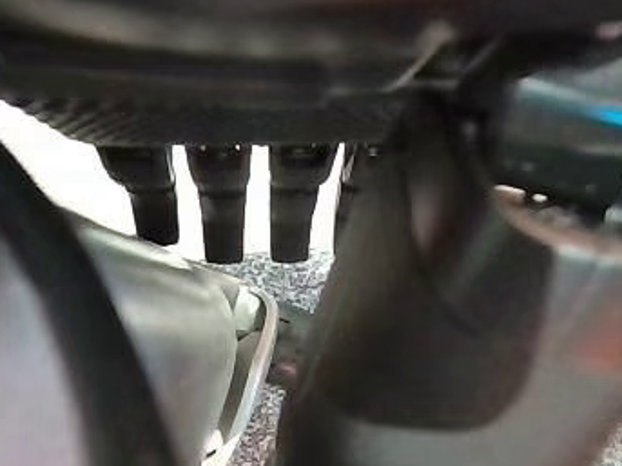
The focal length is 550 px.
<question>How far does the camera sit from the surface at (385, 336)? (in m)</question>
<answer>0.074</answer>
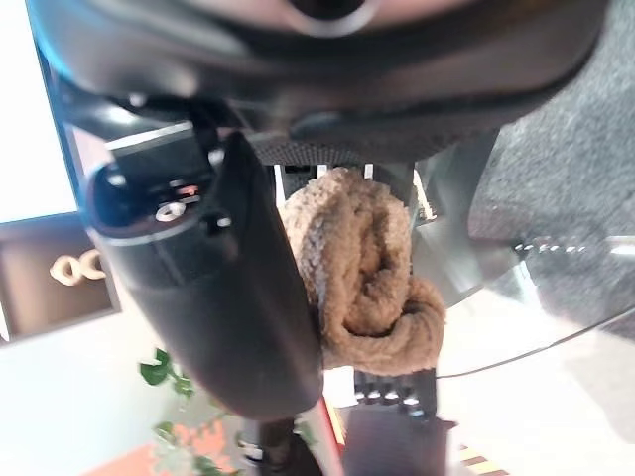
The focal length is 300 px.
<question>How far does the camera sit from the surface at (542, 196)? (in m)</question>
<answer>0.545</answer>
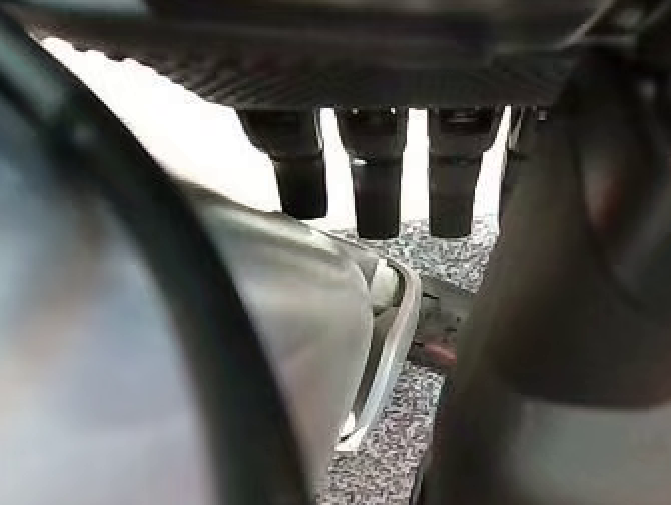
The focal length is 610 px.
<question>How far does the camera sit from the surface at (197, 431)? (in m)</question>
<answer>0.068</answer>
